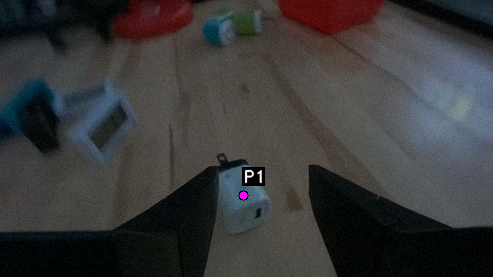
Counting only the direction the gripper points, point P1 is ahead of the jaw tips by 1.1 in.
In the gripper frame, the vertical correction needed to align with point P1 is 1.1 in down.
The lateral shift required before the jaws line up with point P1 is 0.5 in left.
